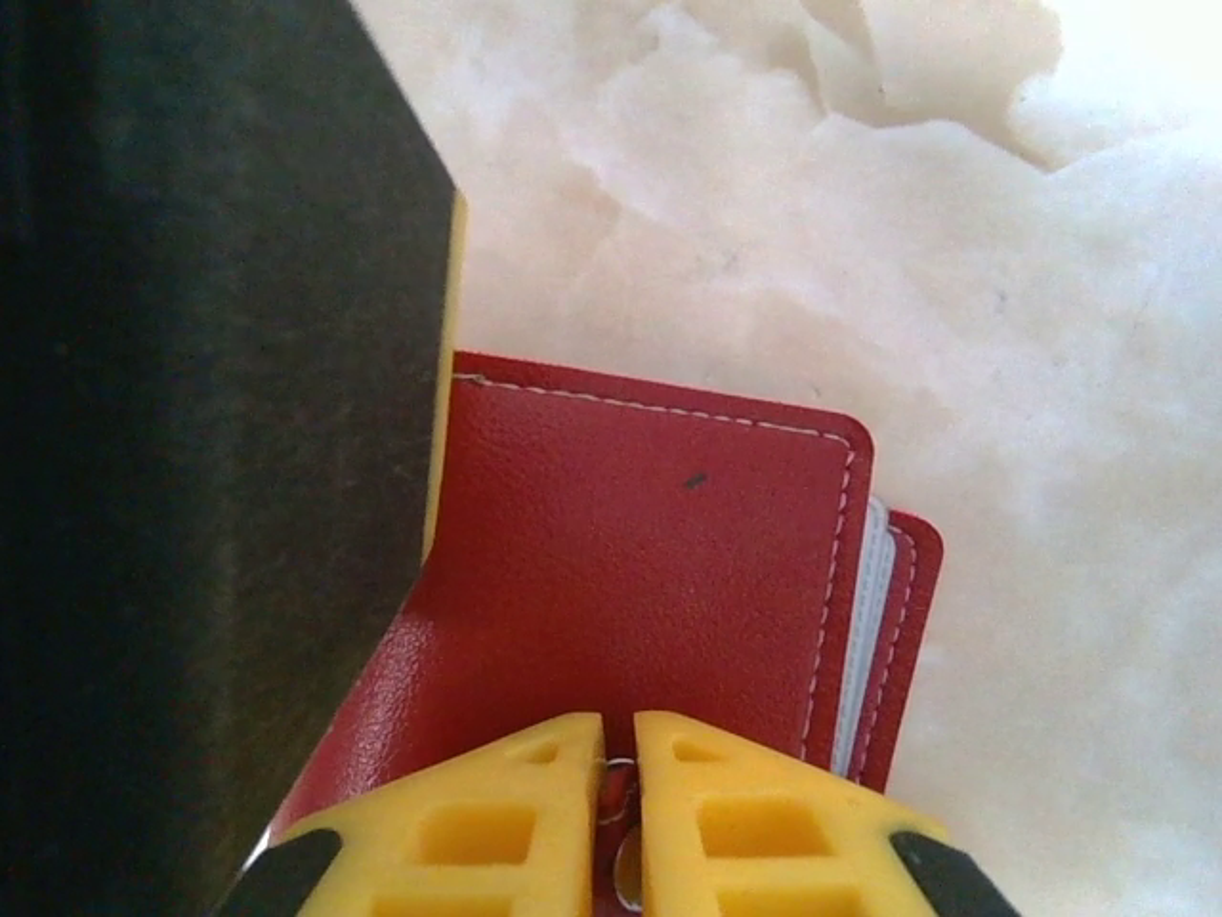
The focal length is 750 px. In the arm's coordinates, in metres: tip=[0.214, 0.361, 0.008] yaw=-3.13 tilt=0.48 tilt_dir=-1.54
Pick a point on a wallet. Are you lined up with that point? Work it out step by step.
Wallet: pixel (655, 545)
Spot straight below the gripper: (616, 720)
Gap right in the image ≈ 0.005 m
Gap up in the image ≈ 0.026 m
Image right, in the arm's axes = (cos(yaw), sin(yaw)) = (cos(-3.13), sin(-3.13)) = (-1.000, -0.012)
Image up, in the arm's axes = (-sin(yaw), cos(yaw)) = (0.012, -1.000)
Move = gap right × image right + gap up × image up = 0.005 × (-1.000, -0.012) + 0.026 × (0.012, -1.000) = (-0.005, -0.026) m
Goal = tip + move = (0.214, 0.361) + (-0.005, -0.026) = (0.209, 0.335) m
Distance to move = √((-0.005)² + (-0.026)²) = 0.026 m
Lined up (within 0.02 m)? 0.026 ≥ 0.02, so no
